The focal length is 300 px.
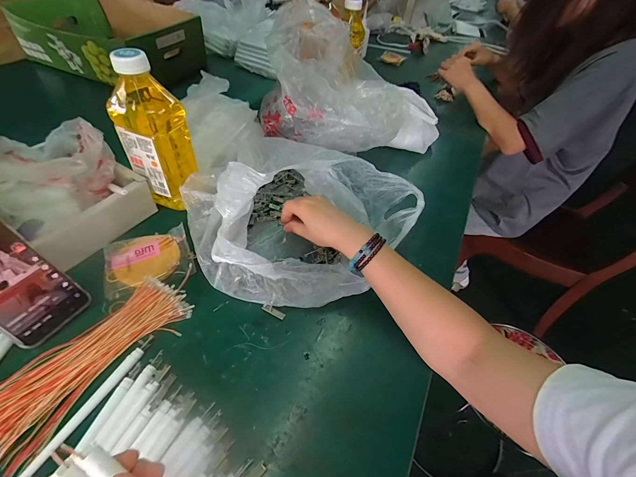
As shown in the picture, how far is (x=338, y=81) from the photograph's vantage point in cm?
66.9

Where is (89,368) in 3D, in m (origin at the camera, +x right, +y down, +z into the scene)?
(-0.246, 0.140, 0.327)

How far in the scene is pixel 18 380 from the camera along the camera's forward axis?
30.9 cm

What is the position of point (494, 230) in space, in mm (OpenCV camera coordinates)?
(606, -26, 1044)

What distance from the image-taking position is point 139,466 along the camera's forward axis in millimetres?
181

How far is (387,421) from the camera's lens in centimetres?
33.0

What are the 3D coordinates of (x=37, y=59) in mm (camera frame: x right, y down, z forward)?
(-768, -491, 833)

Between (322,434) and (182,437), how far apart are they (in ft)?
0.445

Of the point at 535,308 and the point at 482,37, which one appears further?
the point at 482,37

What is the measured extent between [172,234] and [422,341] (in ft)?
1.258

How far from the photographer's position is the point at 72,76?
851mm

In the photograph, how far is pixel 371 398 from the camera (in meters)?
0.345

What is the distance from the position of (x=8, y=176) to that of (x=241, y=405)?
1.299 feet

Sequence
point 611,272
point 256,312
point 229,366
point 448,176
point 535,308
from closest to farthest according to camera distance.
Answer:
point 229,366 < point 256,312 < point 448,176 < point 611,272 < point 535,308

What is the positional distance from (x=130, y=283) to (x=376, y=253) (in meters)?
0.325

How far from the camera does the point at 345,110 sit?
21.46 inches

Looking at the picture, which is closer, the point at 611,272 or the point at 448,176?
the point at 448,176

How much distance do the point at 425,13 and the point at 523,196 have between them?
100.8 centimetres

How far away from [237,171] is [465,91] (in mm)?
748

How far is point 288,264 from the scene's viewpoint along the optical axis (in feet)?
1.287

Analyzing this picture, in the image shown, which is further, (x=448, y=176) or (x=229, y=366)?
(x=448, y=176)

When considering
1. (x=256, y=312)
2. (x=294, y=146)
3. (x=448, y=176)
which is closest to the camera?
(x=256, y=312)

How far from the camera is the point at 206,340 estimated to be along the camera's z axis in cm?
36.8
